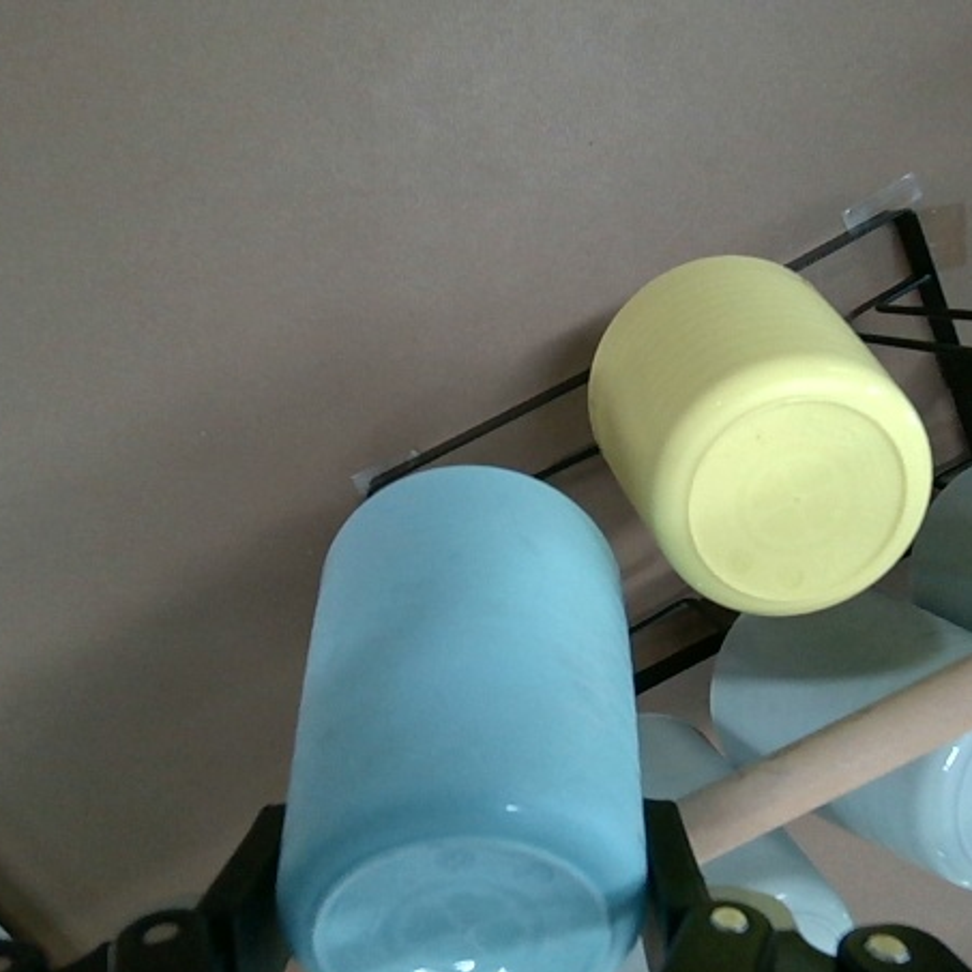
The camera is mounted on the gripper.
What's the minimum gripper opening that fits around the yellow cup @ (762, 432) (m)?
0.058 meters.
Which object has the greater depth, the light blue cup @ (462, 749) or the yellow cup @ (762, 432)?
The yellow cup.
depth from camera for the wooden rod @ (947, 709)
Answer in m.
0.170 meters.
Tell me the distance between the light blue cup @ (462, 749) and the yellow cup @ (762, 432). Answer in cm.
8.5 centimeters.
